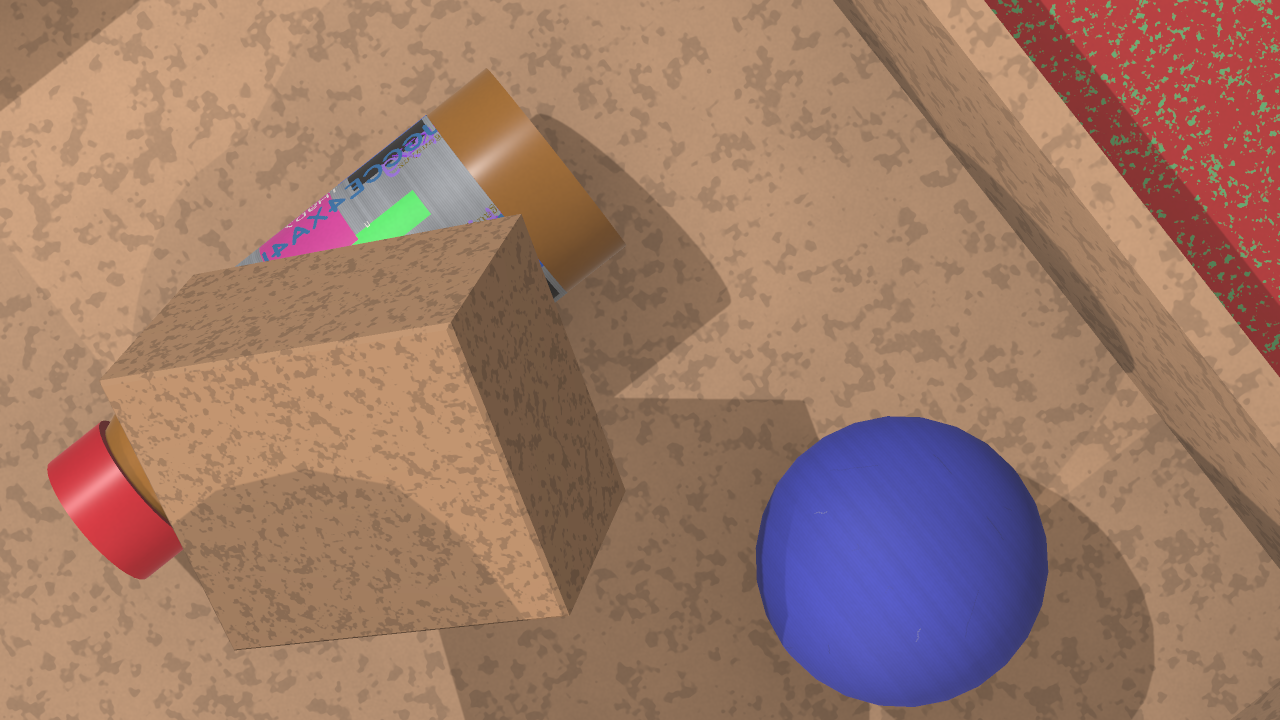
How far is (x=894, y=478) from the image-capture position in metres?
0.374

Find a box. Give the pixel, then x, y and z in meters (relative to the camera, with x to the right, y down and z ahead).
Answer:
(373, 438), at (-0.043, 0.013, 0.328)

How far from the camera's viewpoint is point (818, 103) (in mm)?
422

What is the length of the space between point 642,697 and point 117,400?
13.9 cm

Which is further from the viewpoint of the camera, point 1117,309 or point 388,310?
point 1117,309

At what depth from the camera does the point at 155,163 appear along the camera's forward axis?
0.422 meters

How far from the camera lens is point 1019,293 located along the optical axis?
1.387 ft

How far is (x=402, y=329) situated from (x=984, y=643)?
0.426 feet

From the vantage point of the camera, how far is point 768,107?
422mm

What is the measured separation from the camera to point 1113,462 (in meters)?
0.424

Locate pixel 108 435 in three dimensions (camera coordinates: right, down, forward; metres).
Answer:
(-0.104, 0.015, 0.393)

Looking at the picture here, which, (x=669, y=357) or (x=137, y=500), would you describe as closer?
(x=137, y=500)

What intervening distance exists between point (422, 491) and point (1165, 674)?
0.588ft

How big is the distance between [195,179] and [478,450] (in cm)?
13.0

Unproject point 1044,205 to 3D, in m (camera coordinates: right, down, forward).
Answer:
(0.076, -0.029, 0.379)

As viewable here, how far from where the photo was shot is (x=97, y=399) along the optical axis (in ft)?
1.389

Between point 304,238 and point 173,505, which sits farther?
point 304,238

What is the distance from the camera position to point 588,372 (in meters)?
0.423
